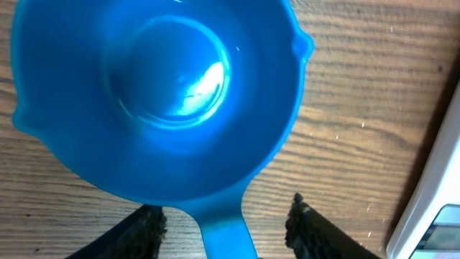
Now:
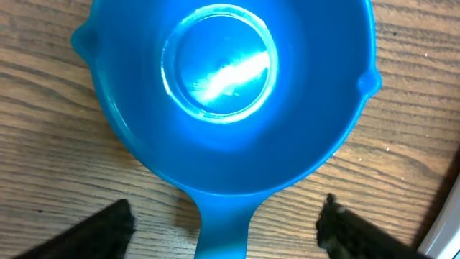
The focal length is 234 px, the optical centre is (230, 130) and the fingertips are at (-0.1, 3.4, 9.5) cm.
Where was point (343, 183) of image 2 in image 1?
[322, 162]
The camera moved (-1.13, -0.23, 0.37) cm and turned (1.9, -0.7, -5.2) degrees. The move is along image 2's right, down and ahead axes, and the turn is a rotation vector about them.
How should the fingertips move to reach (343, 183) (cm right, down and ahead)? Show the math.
Same point in image 1: (322, 162)
Lens distortion: small
With the camera's turn undone = (322, 162) rotated by (-1.9, 0.7, 5.2) degrees = (322, 179)
Shift in x = 322 - 343 = -21 px
Pixels from centre = 322 - 230 = 92 px
Depth = (focal length × move right - pixels from centre × move ahead) / shift = (234 × (-1.13) - 92 × 0.37) / (-21) = (-264.42 - 34.04) / (-21) = -298.46 / (-21) = 14.2 cm
Right of the camera = (x - centre x) × depth / focal length = (343 - 230) × 14.2 / 234 = 6.9 cm
Down from the camera = (y - centre y) × depth / focal length = (183 - 130) × 14.2 / 234 = 3.2 cm
From the fingertips = (right, down, depth) - fingertips = (6.9, 3.2, 14.2) - (-0.1, 3.4, 9.5) = (7.0, -0.2, 4.7) cm
Between the fingers? no
